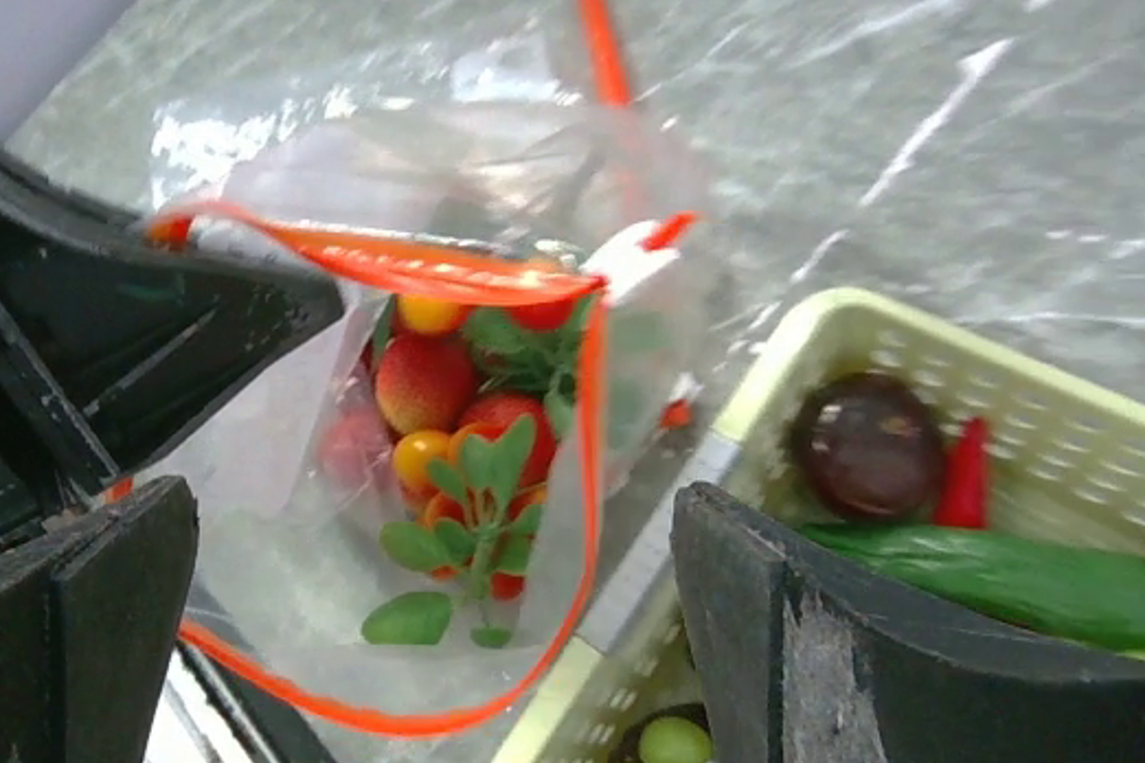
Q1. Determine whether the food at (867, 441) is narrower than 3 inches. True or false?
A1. true

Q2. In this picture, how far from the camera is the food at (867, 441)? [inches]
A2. 11.2 inches

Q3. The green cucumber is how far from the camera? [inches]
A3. 10.4 inches

